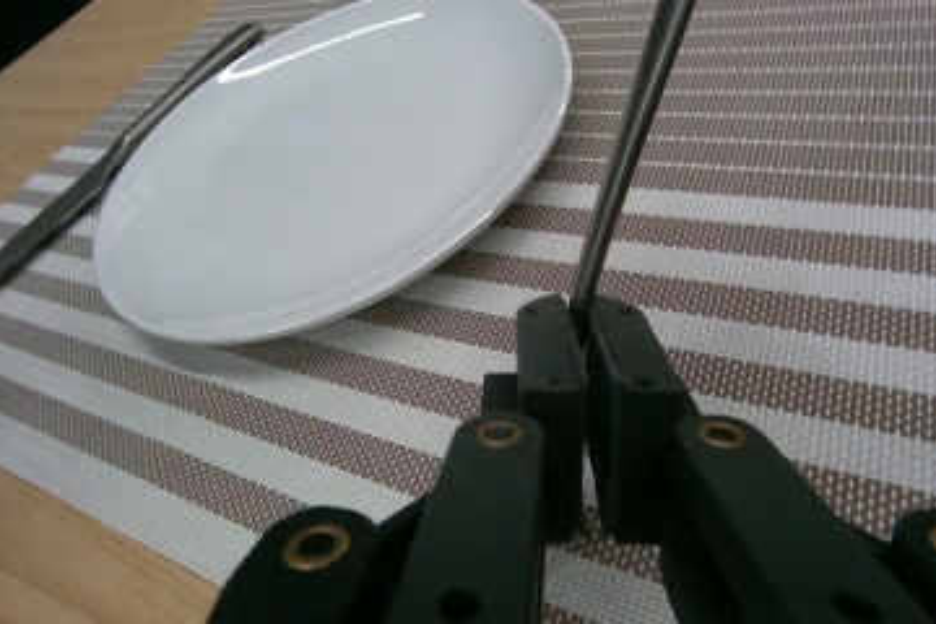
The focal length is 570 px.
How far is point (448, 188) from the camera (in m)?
0.20
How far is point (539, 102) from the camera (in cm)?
20.0
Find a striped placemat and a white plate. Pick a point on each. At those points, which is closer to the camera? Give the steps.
Striped placemat: pixel (887, 196), depth ≈ 15.7 cm
White plate: pixel (326, 167), depth ≈ 23.0 cm
Compare the depths: 15.7 < 23.0
Closer: striped placemat
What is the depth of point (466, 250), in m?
0.19
